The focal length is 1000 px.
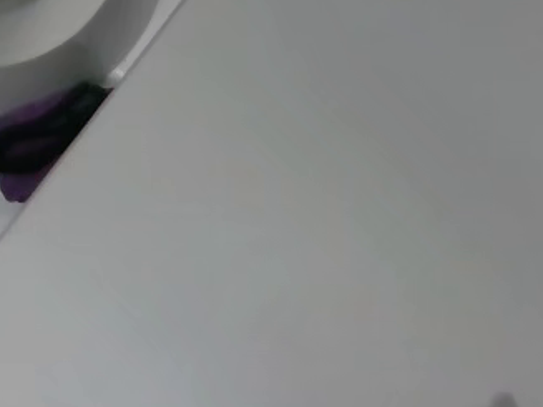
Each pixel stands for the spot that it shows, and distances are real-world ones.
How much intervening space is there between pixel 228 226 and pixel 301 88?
32 millimetres

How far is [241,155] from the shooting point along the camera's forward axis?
0.207 meters

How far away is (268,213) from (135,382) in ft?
0.143

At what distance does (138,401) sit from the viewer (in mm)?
201

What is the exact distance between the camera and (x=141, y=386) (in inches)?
7.92

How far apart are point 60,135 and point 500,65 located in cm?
54.3

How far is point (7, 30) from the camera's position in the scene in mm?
640

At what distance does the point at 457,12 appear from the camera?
0.208 metres

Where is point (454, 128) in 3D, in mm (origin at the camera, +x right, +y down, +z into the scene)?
(37, -15, 204)

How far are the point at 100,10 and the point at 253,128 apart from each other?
476 mm

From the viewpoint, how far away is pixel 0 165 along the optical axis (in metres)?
0.713

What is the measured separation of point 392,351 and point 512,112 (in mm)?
53

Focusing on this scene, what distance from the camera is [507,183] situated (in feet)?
0.659

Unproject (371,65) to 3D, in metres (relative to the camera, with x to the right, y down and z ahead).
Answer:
(0.020, -0.028, 0.208)

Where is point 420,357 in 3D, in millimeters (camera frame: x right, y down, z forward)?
(29, 30, 197)

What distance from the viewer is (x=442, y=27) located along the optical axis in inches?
8.18

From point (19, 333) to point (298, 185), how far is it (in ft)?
0.213

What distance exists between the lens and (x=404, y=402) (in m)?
0.195
